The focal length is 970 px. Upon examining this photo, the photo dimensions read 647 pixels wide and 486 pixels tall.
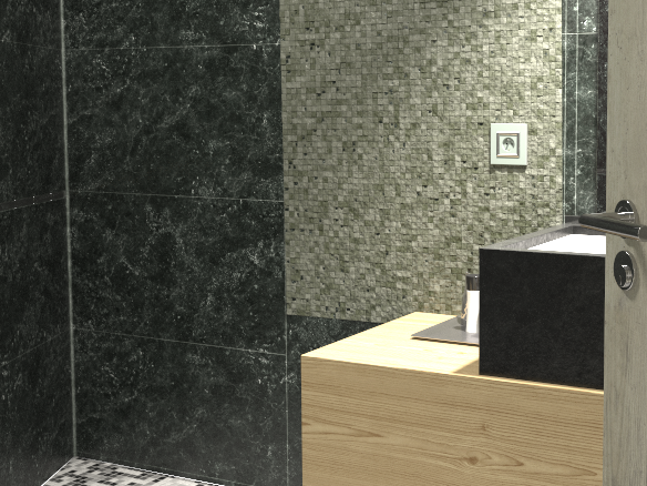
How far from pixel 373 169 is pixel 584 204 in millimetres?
752

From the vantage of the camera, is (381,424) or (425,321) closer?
(381,424)

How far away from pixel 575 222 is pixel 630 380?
1.46 metres

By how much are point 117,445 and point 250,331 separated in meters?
0.84

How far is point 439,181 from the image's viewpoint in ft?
10.3

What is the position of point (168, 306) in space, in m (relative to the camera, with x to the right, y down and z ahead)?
(-0.57, 0.24, 3.85)

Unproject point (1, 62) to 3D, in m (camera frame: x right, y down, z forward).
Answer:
(-1.07, -0.62, 3.51)

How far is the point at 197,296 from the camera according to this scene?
12.4ft

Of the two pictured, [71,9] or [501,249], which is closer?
[501,249]

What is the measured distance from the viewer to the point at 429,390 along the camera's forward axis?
250 centimetres

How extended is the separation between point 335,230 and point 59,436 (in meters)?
1.47

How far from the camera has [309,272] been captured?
347cm

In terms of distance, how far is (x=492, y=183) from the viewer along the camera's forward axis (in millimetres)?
3024

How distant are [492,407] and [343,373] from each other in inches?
17.2

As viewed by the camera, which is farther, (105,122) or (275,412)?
(105,122)

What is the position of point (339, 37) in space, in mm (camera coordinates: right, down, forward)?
(54, -693, 3284)

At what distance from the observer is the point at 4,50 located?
353 centimetres

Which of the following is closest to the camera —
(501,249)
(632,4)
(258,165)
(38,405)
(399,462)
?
(632,4)

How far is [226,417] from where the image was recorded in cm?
375

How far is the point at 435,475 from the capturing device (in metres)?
2.52

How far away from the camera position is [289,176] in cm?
347

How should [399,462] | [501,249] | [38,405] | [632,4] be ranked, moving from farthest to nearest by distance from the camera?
1. [38,405]
2. [399,462]
3. [501,249]
4. [632,4]

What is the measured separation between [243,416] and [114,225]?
90 centimetres
